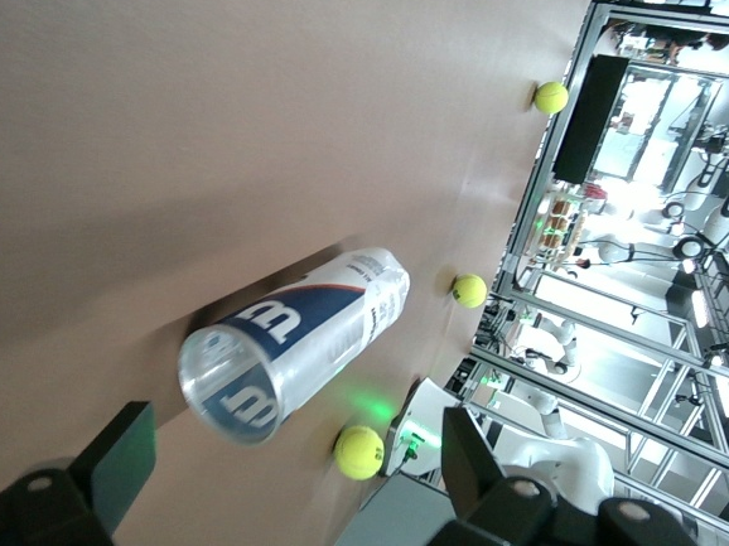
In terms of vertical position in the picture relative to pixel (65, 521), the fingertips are further up.
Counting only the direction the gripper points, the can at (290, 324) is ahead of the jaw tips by 14 centimetres.
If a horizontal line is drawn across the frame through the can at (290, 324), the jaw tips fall below it.
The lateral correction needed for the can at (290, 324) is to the left.
